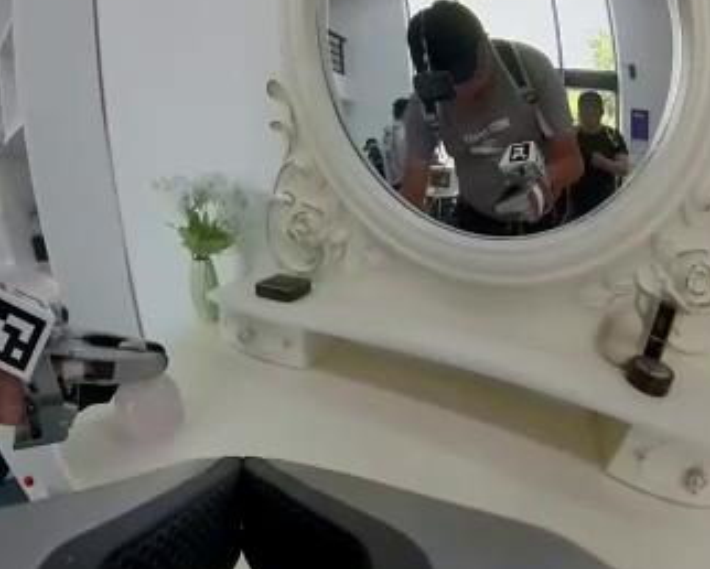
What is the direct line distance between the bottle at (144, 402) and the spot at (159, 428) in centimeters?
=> 4.0 centimeters.
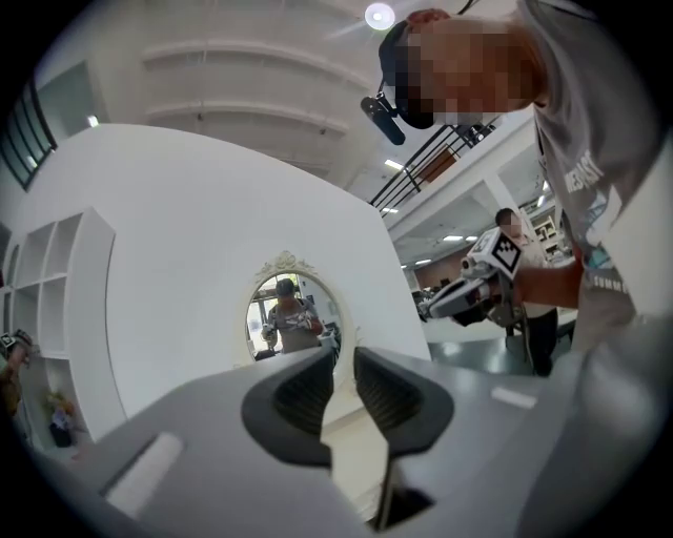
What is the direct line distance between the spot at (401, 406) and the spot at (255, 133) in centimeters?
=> 596.0 centimeters.
